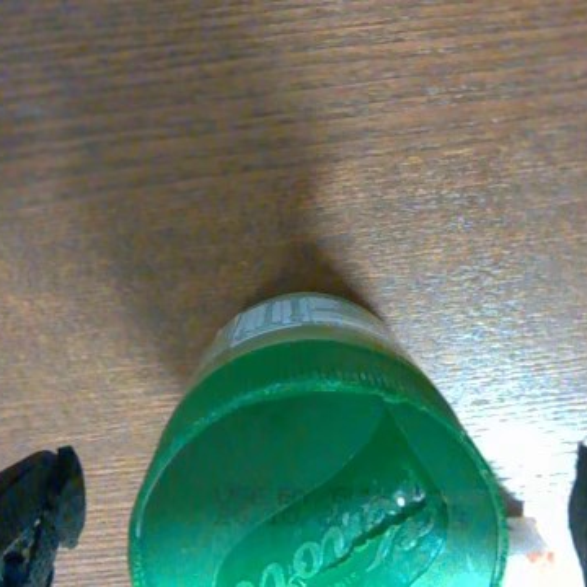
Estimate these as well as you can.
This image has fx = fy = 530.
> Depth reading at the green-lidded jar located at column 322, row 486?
86 millimetres
